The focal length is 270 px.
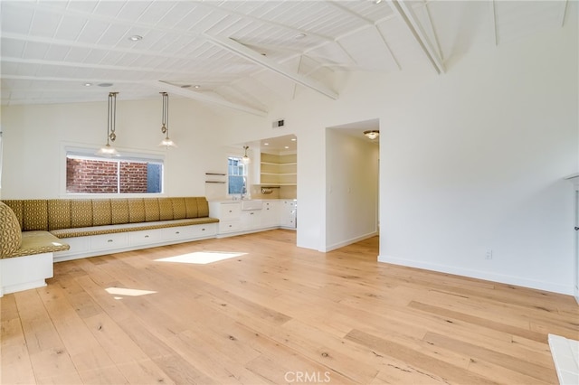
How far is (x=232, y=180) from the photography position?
7688mm

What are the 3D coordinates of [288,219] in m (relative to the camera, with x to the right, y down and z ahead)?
(-0.04, 0.78, 7.93)

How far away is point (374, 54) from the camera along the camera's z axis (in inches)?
152

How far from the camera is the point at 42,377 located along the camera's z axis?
1651 millimetres

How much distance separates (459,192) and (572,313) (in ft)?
5.38

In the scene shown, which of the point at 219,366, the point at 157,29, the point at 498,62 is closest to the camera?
the point at 219,366

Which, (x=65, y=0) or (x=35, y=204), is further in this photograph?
(x=35, y=204)

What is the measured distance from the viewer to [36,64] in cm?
290

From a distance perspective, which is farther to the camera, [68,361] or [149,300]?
[149,300]

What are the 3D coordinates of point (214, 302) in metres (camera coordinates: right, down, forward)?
(-0.77, 1.13, 2.78)

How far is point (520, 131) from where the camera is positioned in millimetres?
3258

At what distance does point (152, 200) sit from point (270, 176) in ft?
11.9

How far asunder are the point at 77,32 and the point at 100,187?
12.1 feet

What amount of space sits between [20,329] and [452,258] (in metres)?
4.72

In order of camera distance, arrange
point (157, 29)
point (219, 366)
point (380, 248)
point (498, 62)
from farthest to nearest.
point (380, 248) > point (498, 62) > point (157, 29) > point (219, 366)

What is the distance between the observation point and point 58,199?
15.6ft

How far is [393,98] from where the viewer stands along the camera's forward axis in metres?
4.22

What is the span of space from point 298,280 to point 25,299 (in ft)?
9.62

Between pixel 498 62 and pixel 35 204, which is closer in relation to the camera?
pixel 498 62

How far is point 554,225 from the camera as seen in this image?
10.1 ft

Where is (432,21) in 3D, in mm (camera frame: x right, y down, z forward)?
(1709, -2043, 3227)

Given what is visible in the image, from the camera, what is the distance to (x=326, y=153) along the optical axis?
500 cm

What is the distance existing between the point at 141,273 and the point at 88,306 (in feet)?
3.52
